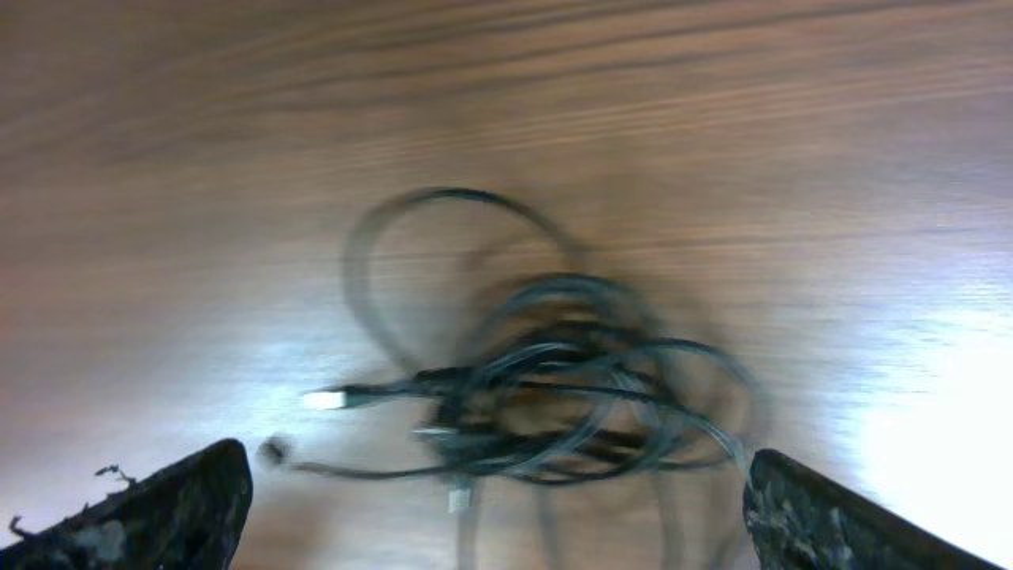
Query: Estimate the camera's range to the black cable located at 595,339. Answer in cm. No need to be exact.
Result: Approximately 23 cm.
